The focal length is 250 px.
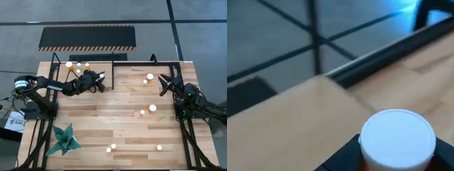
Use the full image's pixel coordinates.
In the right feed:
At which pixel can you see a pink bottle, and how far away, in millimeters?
[394, 168], 75 millimeters

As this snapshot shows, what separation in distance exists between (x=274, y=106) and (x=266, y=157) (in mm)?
57

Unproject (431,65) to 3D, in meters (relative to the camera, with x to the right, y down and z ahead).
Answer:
(0.141, -0.031, 0.366)

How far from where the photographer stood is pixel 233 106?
1600 millimetres

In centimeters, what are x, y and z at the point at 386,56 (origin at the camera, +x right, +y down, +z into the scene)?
(7.0, -4.3, 36.4)

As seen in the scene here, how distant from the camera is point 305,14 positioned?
103.26 inches

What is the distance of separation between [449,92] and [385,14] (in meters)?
2.392

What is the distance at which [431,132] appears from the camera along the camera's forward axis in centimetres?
8.3

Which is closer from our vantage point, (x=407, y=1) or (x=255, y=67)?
(x=255, y=67)

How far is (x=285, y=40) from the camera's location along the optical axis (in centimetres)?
223.1

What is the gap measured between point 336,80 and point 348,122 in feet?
0.331

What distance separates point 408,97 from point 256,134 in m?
0.189

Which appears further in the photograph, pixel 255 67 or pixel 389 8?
pixel 389 8

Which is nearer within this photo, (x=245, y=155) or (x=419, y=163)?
(x=419, y=163)

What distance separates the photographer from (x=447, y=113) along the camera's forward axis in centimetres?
28.5

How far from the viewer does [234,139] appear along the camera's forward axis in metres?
0.205

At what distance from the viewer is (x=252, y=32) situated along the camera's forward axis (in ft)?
7.749

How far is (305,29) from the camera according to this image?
237.1 cm
